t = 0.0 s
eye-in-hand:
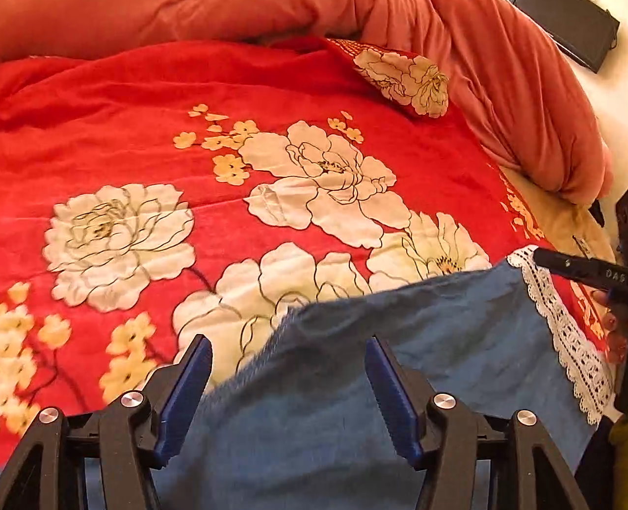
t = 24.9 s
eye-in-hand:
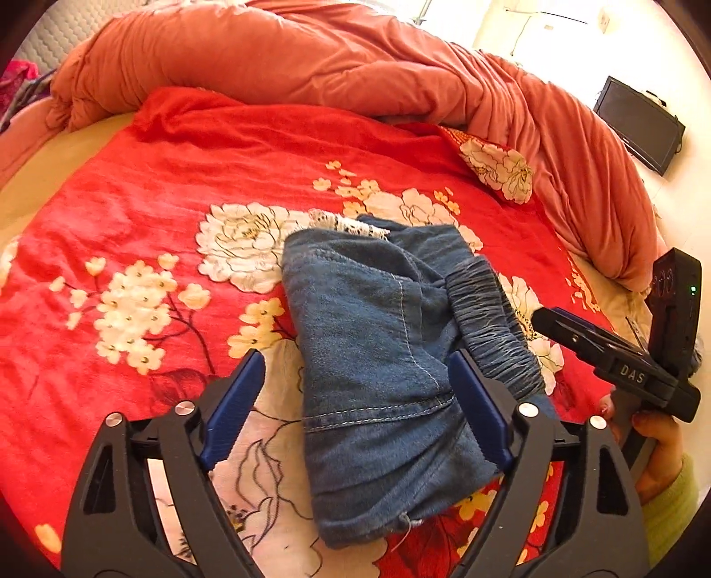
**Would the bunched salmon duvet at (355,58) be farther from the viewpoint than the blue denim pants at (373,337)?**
Yes.

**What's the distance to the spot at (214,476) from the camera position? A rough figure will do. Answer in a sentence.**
The camera is 10 cm from the spot at (214,476).

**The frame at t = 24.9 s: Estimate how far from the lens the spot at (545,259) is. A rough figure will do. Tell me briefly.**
Depth: 34 cm.

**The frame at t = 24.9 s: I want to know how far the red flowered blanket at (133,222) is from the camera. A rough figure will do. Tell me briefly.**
About 18 cm from the camera.

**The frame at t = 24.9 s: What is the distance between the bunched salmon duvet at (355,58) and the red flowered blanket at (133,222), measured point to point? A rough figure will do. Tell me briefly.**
Around 45 cm.

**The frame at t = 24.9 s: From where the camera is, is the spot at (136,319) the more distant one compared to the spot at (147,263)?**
No.

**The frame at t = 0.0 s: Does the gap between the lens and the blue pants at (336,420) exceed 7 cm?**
Yes.

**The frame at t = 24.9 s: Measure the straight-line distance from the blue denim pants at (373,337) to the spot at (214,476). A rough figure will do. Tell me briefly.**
Approximately 11 cm.

